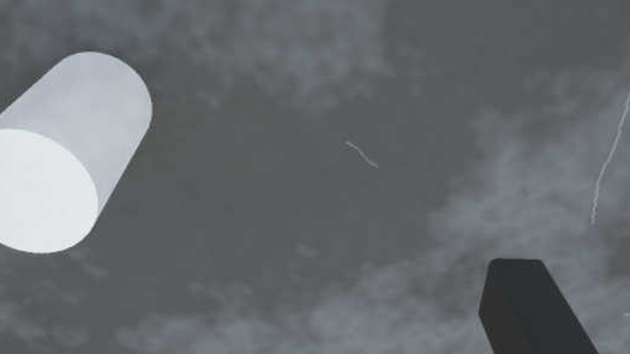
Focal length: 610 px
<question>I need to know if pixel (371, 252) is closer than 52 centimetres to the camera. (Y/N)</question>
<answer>Y</answer>
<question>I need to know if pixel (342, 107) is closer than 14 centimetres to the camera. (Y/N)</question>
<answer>N</answer>
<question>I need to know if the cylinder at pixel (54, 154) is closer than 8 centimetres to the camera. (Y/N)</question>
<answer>N</answer>
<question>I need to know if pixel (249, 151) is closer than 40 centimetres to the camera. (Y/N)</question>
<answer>Y</answer>
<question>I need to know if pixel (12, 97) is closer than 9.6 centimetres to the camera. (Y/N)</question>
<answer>N</answer>
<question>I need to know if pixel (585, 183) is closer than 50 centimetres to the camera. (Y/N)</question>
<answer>Y</answer>
